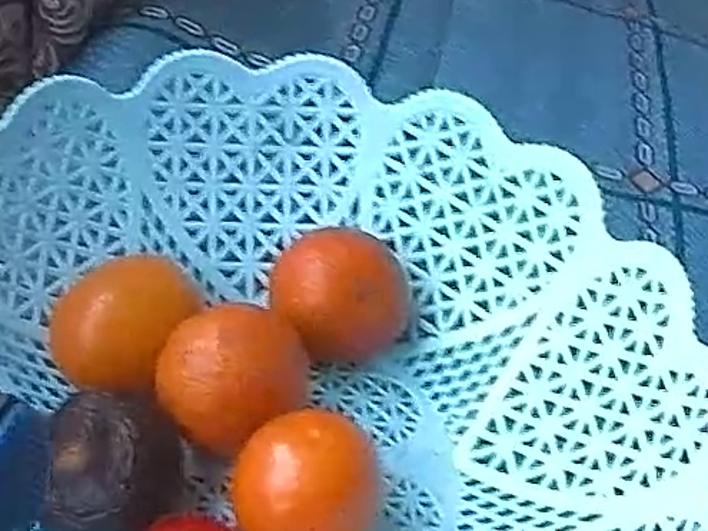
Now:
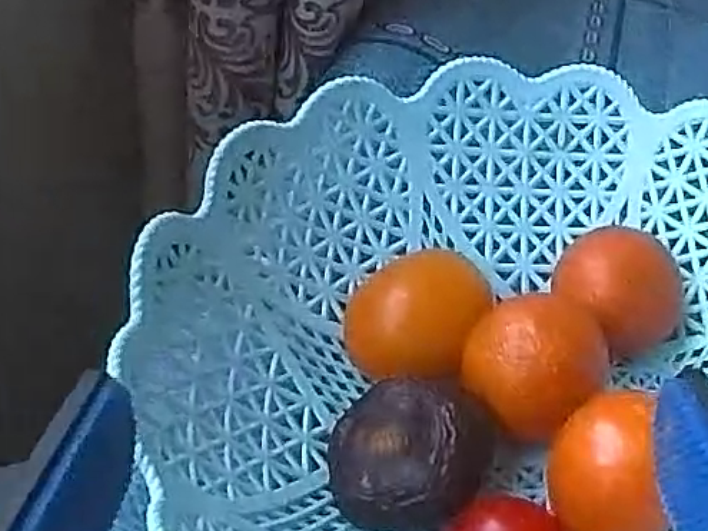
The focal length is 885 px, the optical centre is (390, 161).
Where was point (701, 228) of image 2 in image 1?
[437, 224]
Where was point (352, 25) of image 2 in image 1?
[106, 9]
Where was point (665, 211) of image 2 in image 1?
[399, 206]
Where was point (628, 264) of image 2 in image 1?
[346, 266]
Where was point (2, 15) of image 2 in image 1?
out of view
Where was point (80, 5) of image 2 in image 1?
out of view
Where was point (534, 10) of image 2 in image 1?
out of view
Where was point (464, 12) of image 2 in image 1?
out of view
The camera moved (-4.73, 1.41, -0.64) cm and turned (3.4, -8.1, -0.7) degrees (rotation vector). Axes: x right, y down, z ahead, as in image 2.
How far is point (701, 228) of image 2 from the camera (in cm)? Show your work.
Same point in image 1: (437, 224)
Lens distortion: too large to triangulate
Depth ≈ 26.8 cm
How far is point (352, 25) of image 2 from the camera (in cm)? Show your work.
Same point in image 1: (106, 9)
Lens distortion: too large to triangulate
Depth ≈ 34.4 cm
